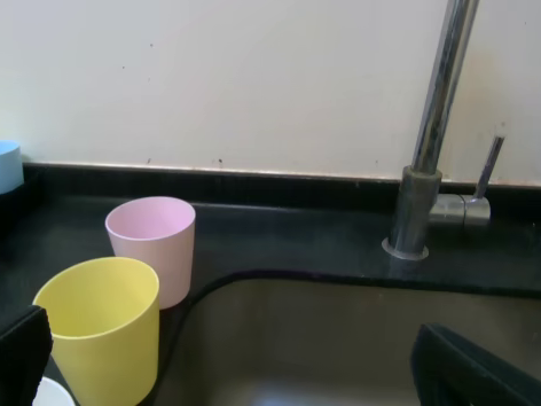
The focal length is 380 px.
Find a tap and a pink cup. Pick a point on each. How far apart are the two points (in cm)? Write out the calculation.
Tap: at (424, 205), depth ~ 37.8 cm
Pink cup: at (149, 223), depth ~ 35.5 cm
Offset in the image plane ~ 27.3 cm
Depth offset = 37.8 - 35.5 = 2.3 cm
Distance = sqrt(offset in the image plane**2 + depth offset**2) = sqrt(27.3**2 + 2.3**2) = 27.4 cm
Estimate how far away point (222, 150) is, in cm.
50.2
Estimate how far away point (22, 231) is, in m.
0.460
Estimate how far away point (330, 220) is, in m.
0.470
